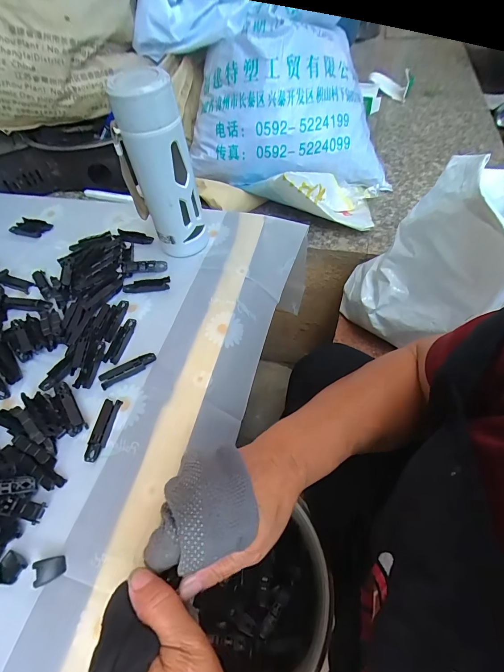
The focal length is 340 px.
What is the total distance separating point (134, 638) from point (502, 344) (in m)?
0.29

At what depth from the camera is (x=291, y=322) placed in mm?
815

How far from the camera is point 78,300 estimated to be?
442mm

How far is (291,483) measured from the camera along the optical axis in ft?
0.85

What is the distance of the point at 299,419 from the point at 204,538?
5.06 inches

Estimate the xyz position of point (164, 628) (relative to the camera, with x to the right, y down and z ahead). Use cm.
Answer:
(-4.9, 16.5, 19.0)

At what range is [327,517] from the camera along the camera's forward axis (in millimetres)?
424

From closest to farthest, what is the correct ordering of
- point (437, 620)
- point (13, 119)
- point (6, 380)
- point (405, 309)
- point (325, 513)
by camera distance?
point (437, 620)
point (6, 380)
point (325, 513)
point (405, 309)
point (13, 119)

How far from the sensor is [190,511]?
22.0cm

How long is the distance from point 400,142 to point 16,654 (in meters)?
1.09

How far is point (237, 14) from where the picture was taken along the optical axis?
0.63 m

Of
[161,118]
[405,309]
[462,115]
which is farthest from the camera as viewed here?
[462,115]

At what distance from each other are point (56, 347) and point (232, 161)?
480 mm

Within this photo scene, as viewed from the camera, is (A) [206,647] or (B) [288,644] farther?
(B) [288,644]

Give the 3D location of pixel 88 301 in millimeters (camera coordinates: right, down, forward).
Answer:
(-209, -44, 433)

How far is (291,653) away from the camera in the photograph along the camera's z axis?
45.0cm

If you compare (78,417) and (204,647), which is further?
(78,417)

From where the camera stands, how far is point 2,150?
0.70 m

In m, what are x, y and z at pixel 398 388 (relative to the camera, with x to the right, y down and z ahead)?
(0.140, 0.050, 0.321)

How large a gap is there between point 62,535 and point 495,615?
0.32 metres

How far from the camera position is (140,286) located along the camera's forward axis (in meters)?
0.46

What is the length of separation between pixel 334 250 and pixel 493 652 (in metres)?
0.56
